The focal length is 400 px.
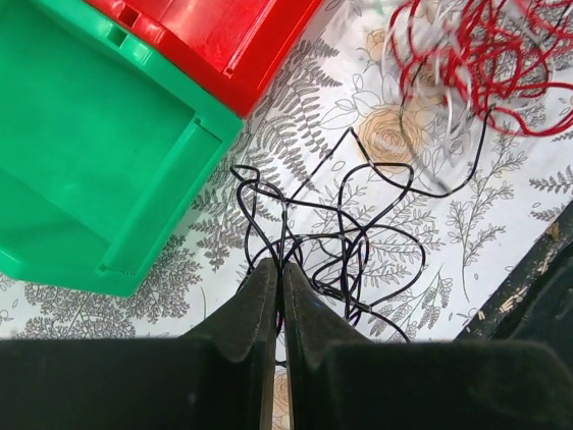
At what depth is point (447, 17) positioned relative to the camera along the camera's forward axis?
0.24 metres

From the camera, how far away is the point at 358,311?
0.837ft

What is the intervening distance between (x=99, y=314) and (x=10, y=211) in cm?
8.6

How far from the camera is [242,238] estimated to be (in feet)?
0.83

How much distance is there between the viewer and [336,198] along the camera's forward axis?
0.824 ft

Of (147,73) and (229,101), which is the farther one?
(229,101)

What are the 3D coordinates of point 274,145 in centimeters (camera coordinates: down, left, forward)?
(-4.3, 0.7, 25.0)

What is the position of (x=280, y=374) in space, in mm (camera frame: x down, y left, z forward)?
(38, 1, 94)

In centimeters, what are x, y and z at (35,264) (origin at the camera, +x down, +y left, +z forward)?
(2.3, 11.7, 18.3)

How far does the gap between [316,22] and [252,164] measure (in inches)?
3.73

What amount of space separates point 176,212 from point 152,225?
1.5 centimetres

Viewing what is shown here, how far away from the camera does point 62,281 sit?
196 millimetres

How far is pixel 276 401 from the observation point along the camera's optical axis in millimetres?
99

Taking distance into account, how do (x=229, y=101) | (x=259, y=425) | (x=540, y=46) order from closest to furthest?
(x=259, y=425) → (x=229, y=101) → (x=540, y=46)

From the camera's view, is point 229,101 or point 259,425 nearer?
point 259,425

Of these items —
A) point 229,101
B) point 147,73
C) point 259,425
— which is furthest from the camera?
point 229,101

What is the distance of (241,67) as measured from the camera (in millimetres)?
203

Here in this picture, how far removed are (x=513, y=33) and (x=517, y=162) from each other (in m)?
0.08

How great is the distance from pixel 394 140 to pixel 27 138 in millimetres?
230

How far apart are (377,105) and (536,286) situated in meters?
0.16

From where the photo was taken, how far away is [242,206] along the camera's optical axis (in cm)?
25.2

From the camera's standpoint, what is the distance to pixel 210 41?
0.24m
